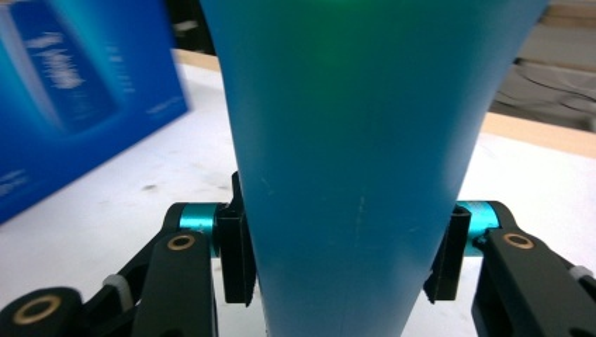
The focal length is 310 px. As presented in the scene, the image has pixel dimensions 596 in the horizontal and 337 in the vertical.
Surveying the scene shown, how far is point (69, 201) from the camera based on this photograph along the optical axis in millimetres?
298

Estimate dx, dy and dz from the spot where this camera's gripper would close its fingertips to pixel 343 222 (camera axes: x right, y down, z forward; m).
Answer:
(0.000, 0.002, -0.054)

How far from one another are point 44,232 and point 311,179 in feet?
1.045

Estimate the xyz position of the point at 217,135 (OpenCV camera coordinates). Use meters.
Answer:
(-0.097, -0.041, 0.373)

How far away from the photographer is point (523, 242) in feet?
0.229

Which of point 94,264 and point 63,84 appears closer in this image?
point 94,264

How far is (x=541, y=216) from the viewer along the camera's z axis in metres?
0.251

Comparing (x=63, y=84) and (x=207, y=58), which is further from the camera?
(x=207, y=58)

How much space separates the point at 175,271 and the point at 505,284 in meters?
0.065

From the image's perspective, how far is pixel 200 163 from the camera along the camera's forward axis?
13.11 inches

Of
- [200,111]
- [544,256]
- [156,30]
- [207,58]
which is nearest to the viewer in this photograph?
[544,256]

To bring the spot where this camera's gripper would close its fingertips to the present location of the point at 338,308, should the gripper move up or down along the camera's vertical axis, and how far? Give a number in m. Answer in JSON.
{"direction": "down", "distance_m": 0.025}

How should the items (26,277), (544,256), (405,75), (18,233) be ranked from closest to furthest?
(405,75)
(544,256)
(26,277)
(18,233)

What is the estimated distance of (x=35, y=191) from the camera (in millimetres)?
293

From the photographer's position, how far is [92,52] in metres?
0.293

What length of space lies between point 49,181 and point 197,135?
0.154m

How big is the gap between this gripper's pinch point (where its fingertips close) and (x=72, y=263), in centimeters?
24.0

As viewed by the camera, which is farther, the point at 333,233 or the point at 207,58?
the point at 207,58

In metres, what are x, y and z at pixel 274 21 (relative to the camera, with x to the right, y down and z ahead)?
(-0.003, -0.020, 0.041)

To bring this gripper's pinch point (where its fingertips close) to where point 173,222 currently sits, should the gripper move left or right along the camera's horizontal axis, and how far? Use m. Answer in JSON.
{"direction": "left", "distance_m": 0.042}

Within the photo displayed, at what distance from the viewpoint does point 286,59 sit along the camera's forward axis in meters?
0.043

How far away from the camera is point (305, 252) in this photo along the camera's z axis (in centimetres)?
6.4

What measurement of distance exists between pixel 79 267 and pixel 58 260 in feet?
0.073

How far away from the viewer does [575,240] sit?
23.3cm

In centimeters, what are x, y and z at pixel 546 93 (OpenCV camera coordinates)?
(139.9, -42.6, 169.8)

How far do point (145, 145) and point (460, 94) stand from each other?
0.381 m
